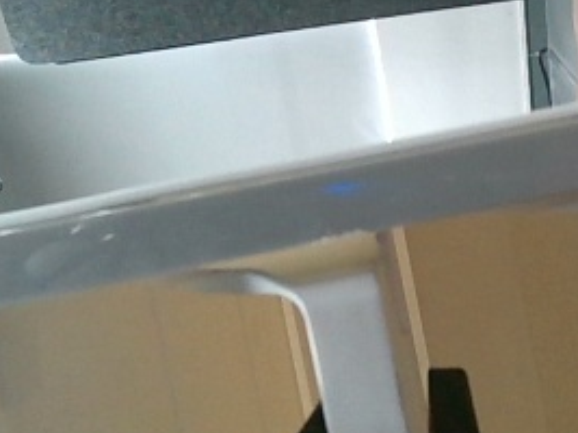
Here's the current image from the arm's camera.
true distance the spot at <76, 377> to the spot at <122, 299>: 0.02 metres
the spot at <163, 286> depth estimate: 0.18 metres
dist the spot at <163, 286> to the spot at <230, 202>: 0.06 metres
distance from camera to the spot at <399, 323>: 0.13 metres
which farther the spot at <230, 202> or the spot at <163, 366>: The spot at <163, 366>
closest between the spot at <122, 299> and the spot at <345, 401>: The spot at <345, 401>
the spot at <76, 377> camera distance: 0.17 metres
